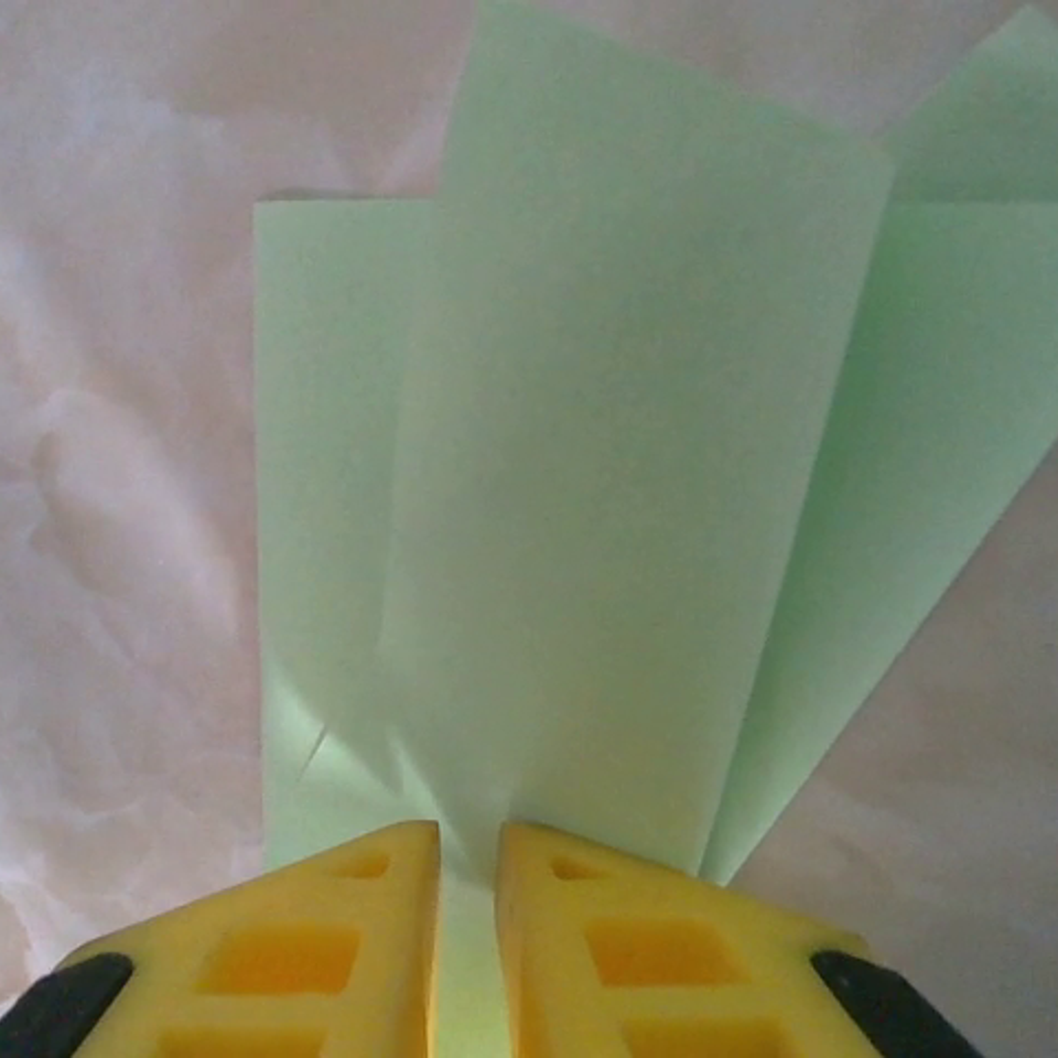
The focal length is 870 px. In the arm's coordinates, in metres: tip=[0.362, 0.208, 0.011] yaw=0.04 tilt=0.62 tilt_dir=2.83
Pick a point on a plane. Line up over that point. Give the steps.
Plane: pixel (629, 486)
Spot straight below the gripper: (484, 862)
Gap right in the image ≈ 0.016 m
Gap up in the image ≈ 0.043 m
Image right, in the arm's axes = (cos(yaw), sin(yaw)) = (cos(0.04), sin(0.04)) = (0.999, 0.040)
Image up, in the arm's axes = (-sin(yaw), cos(yaw)) = (-0.040, 0.999)
Move = gap right · image right + gap up · image up = 0.016 · (0.999, 0.040) + 0.043 · (-0.040, 0.999) = (0.014, 0.044) m
Goal = tip + move = (0.362, 0.208) + (0.014, 0.044) = (0.376, 0.252) m
Distance to move = √(0.014² + 0.044²) = 0.046 m
Already lined up (within 0.02 m)? 0.046 ≥ 0.02, so no
